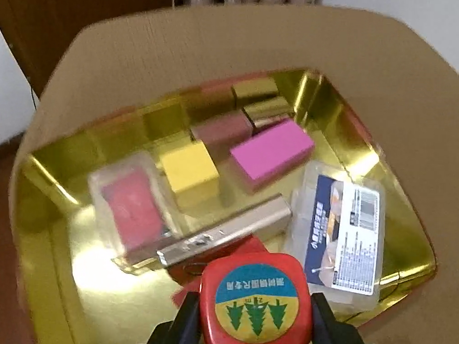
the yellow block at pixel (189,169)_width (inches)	1.3
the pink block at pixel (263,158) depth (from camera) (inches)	8.2
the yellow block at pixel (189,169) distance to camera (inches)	7.3
